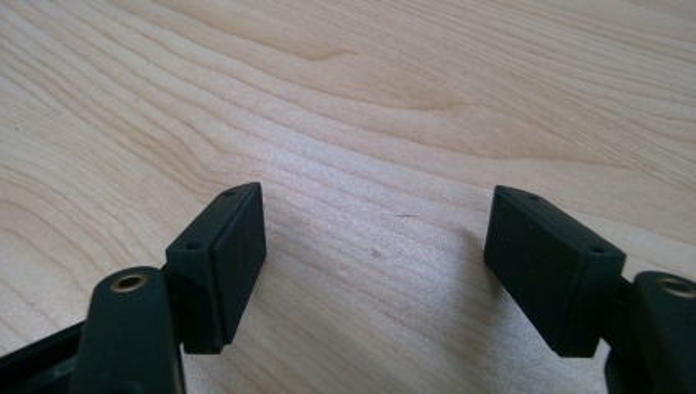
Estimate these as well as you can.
Between the spot at pixel (619,79) and the spot at pixel (409,291), the one lying at greater depth is the spot at pixel (619,79).
Judging by eye, the spot at pixel (53,156) is 0.12 metres from the camera.
Between the spot at pixel (227,76) and the spot at pixel (306,325), the one more in the foreground is the spot at pixel (306,325).
The real-world distance between the spot at pixel (227,76) and the spot at pixel (532,58) is approximately 0.12 metres.
The camera sees the spot at pixel (71,59) at a depth of 0.14 metres.
The camera is separated from the spot at pixel (532,58) by 0.15 metres.
The 3D distance between the spot at pixel (409,291) and the spot at pixel (53,156) comes to 0.13 metres.
The actual distance between the spot at pixel (306,325) and the spot at pixel (71,59) is close to 0.14 metres.
